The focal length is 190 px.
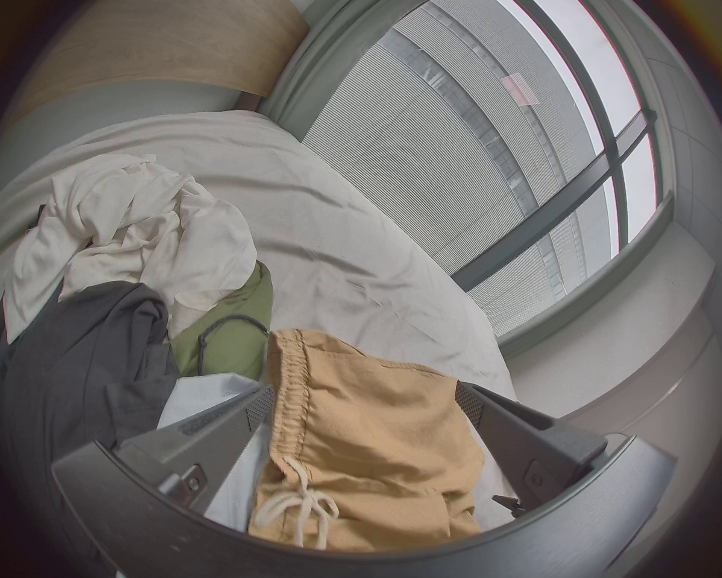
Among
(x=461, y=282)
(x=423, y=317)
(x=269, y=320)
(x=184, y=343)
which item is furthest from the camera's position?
(x=461, y=282)

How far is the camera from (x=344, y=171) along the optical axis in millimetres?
965

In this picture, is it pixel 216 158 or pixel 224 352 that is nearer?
pixel 224 352

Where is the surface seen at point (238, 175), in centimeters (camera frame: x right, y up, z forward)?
(-25.3, 23.6, 32.7)

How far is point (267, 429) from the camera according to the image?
0.150 m

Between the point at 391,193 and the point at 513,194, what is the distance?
79.6cm

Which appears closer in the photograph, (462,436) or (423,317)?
(462,436)

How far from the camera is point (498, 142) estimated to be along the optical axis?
0.784 meters

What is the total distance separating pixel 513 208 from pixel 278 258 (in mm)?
1420

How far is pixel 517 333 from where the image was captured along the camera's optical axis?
1.473 meters

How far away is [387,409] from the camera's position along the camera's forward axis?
25.4cm

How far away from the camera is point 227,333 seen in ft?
0.521

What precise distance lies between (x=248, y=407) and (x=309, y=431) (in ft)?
0.405

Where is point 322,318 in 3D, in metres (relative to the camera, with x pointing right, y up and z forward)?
(-0.058, -0.044, 0.291)

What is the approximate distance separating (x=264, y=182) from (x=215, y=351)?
388mm

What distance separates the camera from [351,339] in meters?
0.307

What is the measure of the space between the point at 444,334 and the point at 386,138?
96.9 cm

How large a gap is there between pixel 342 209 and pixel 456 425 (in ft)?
2.177

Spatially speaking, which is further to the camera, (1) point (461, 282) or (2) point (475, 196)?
(1) point (461, 282)

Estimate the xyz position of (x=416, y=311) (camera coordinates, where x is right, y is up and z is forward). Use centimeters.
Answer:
(15.1, -5.8, 51.6)

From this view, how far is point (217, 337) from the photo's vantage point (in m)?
0.150

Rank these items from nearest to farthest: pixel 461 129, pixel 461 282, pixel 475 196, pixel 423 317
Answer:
pixel 423 317 → pixel 461 129 → pixel 475 196 → pixel 461 282

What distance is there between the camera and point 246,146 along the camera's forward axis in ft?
1.366
